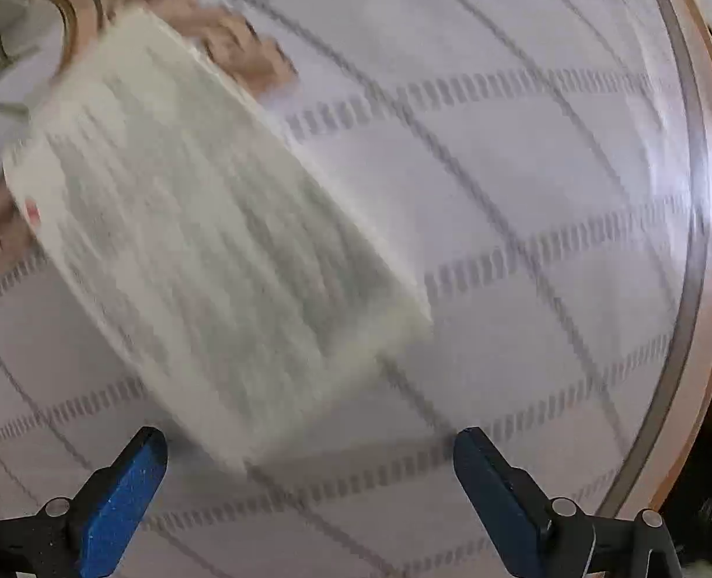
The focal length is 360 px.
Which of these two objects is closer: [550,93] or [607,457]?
[550,93]

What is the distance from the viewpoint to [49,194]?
79 mm

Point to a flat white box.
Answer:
(208,237)

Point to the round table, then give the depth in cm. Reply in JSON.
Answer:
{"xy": [546, 179], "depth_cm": 11.4}

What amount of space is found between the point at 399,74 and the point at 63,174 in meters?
0.11

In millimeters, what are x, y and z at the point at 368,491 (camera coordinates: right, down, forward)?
(7, 75, 119)

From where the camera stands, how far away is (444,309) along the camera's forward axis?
0.12 meters

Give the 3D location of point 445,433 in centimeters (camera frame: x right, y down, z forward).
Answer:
(3.3, 5.0, 12.0)

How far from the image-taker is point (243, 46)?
97 millimetres

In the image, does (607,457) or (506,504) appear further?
(607,457)

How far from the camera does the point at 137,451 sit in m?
0.09

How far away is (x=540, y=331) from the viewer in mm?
119

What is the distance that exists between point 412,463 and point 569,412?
7.0cm

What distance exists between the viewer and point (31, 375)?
0.330ft

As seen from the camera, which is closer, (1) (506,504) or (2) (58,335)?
(1) (506,504)

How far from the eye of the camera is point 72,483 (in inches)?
4.20

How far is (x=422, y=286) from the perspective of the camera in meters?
0.11

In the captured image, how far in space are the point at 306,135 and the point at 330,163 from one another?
1.2cm

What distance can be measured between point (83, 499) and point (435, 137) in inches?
5.50
